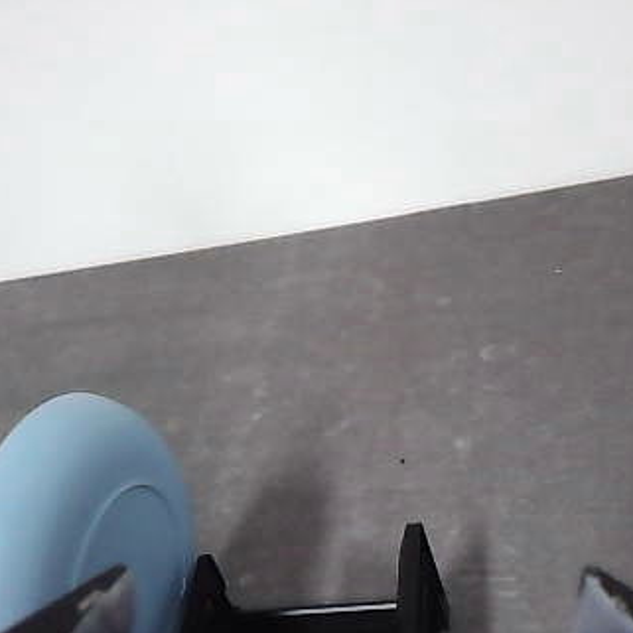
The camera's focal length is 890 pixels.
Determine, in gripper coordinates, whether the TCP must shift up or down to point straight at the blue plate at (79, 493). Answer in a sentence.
It's down in the gripper's frame.
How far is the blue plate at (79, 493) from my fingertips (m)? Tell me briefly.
0.214 m.
